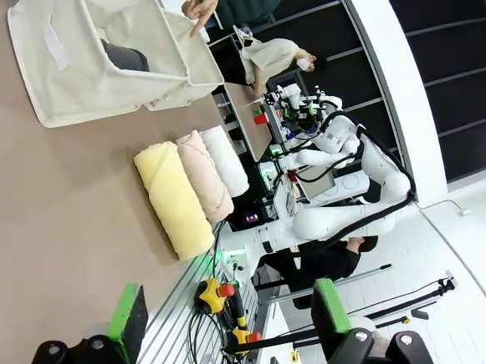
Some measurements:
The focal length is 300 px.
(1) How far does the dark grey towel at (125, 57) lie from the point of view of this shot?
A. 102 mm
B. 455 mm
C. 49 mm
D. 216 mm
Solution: B.
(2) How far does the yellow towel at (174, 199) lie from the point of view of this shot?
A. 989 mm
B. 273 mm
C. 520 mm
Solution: C.
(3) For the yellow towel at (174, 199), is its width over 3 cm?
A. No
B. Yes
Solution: B.
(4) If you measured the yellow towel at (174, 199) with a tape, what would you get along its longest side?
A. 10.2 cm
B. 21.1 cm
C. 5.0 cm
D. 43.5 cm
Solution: B.
